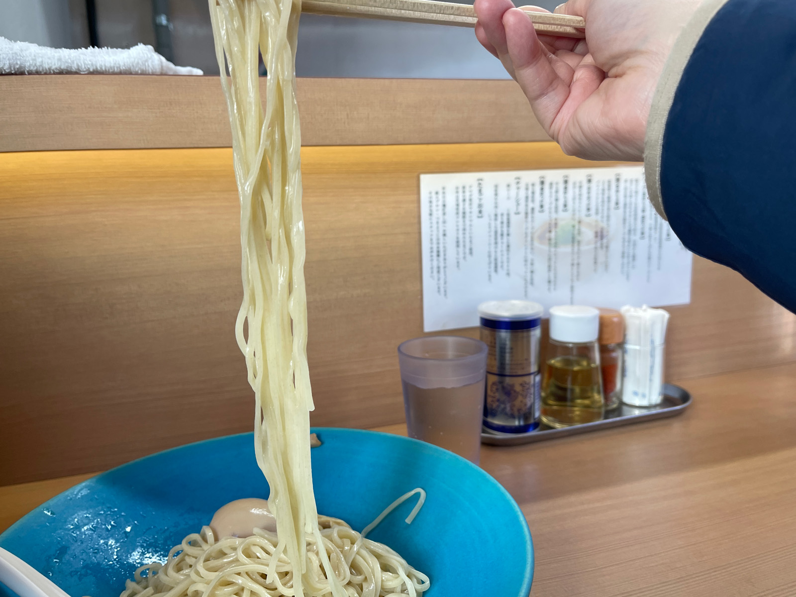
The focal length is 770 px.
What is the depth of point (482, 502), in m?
0.491
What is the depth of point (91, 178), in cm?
59.3
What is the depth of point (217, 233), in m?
0.627
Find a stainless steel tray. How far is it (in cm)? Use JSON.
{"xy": [610, 420], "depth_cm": 68.6}
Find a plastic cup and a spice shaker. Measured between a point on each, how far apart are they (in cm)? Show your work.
Plastic cup: pixel (444, 392), depth ~ 59.4 cm
Spice shaker: pixel (512, 364), depth ~ 65.5 cm
Difference in the image plane ~ 6.3 cm
Depth difference = 65.5 - 59.4 = 6.1 cm
Distance = sqrt(difference in the image plane**2 + depth difference**2) = sqrt(6.3**2 + 6.1**2) = 8.8 cm
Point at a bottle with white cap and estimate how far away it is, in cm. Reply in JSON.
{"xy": [572, 368], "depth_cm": 69.1}
